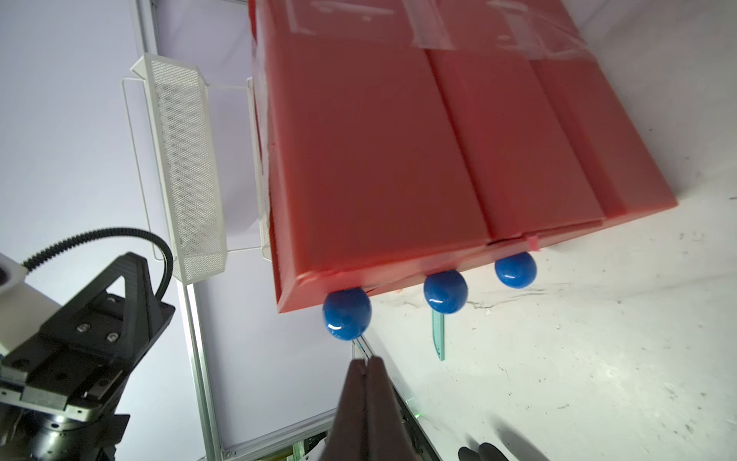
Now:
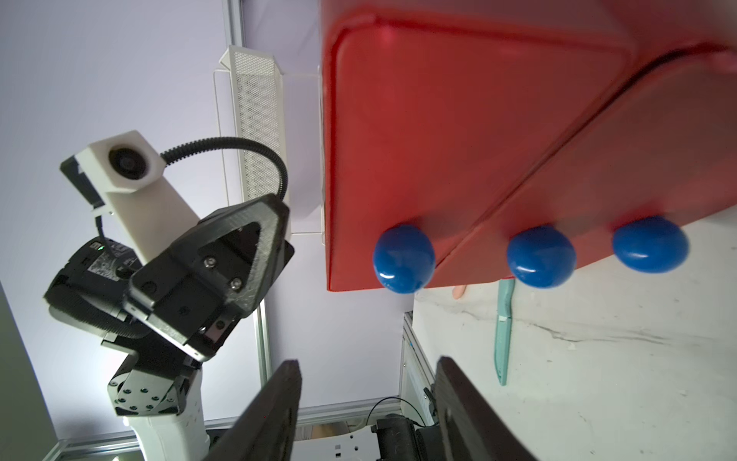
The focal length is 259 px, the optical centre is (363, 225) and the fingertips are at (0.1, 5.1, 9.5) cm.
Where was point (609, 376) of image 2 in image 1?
[513, 328]
